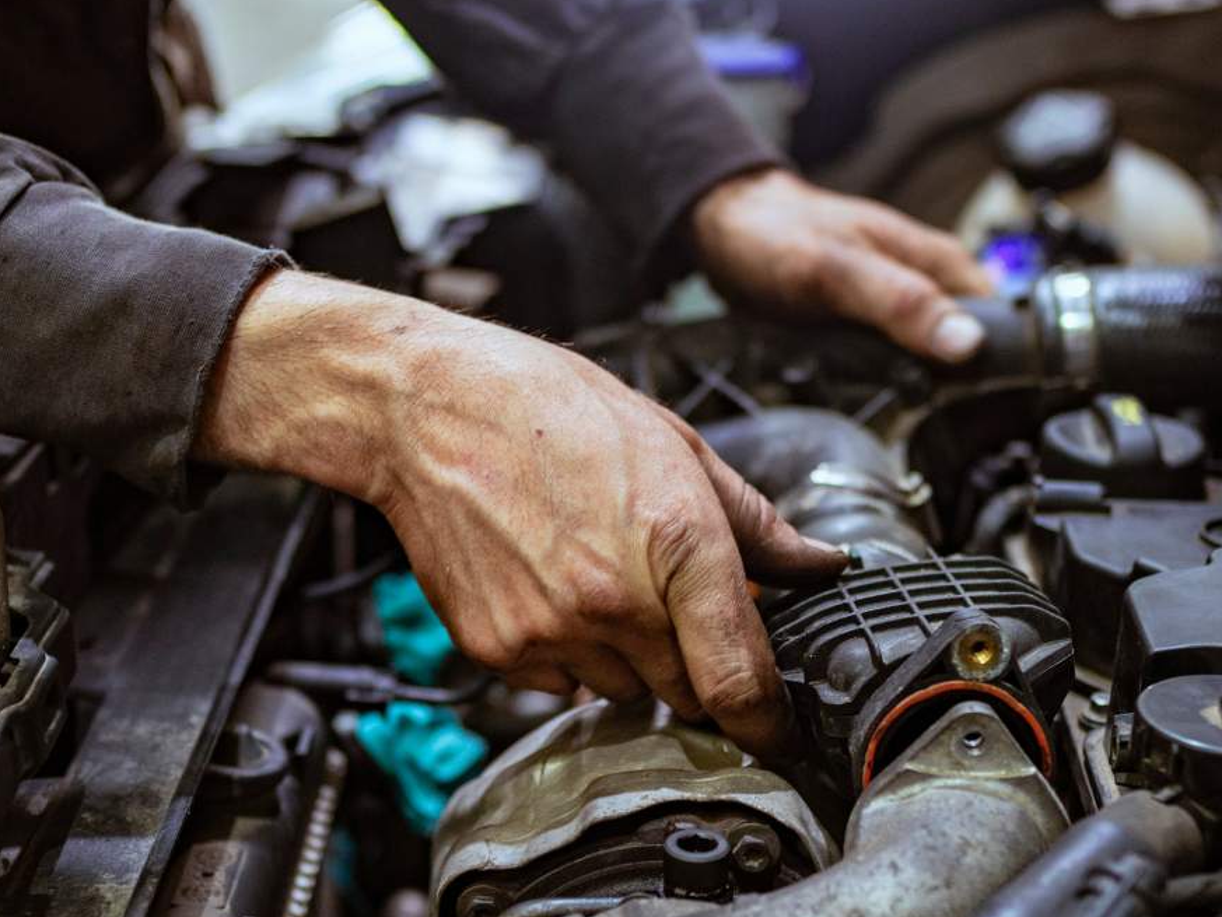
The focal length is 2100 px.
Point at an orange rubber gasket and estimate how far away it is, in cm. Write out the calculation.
Pixel: (946, 692)
Endpoints: (868, 731), (1043, 724)
Span in pixels = √((1043 − 868)² + (731 − 724)²) = 175 px
Real span ≈ 5.1 cm
Depth = focal length × real span ÷ span in pixels = 2100 × 5.1 ÷ 175 = 61.2 cm
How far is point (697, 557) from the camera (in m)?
0.623
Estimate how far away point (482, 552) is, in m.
0.647
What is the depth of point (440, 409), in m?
0.646
